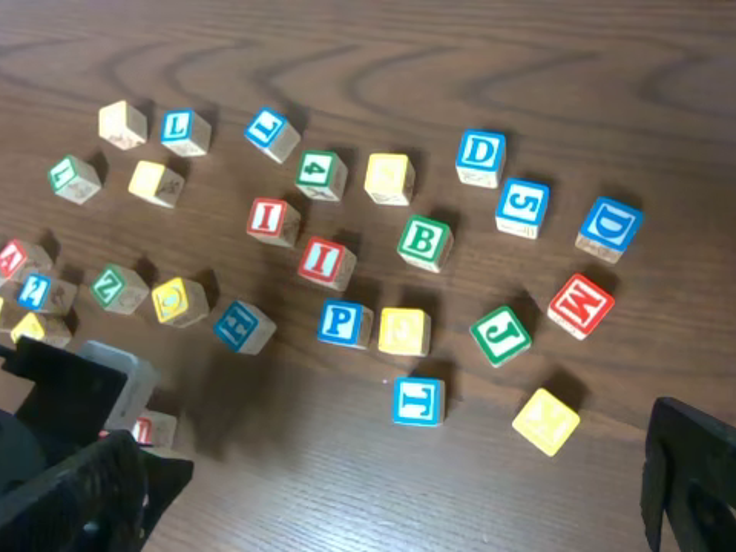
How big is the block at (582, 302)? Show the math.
Actual size ≈ 3.4 cm
Opposite edges: (563, 327), (596, 285)
Size in pixels = sqrt((596 - 563)^2 + (327 - 285)^2) = 53 px
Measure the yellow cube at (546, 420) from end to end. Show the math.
Actual size ≈ 3.1 cm
Opposite edges: (530, 442), (561, 401)
Size in pixels = sqrt((561 - 530)^2 + (442 - 401)^2) = 51 px
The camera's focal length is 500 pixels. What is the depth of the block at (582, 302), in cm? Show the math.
Depth = focal length * actual size / size in pixels = 500 * 3.4 / 53 = 32.1 cm
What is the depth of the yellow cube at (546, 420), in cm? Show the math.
Depth = focal length * actual size / size in pixels = 500 * 3.1 / 51 = 30.4 cm
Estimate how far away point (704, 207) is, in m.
0.336
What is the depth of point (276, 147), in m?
0.422
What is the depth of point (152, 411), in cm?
41.4
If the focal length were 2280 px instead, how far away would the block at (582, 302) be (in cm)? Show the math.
Depth = focal length * actual size / size in pixels = 2280 * 3.4 / 53 = 146.3 cm
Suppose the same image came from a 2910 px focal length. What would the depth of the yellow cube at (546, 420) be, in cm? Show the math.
Depth = focal length * actual size / size in pixels = 2910 * 3.1 / 51 = 176.9 cm
